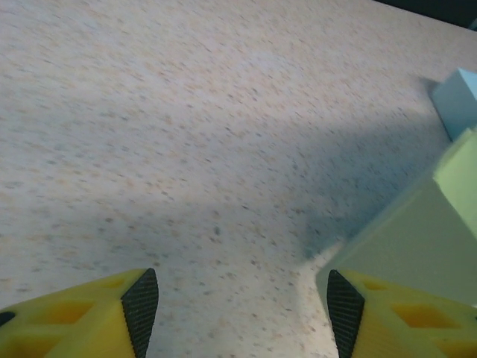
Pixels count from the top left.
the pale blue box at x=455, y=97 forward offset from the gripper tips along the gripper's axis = 255 mm.
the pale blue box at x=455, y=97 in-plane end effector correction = 230 mm right, 10 mm up.
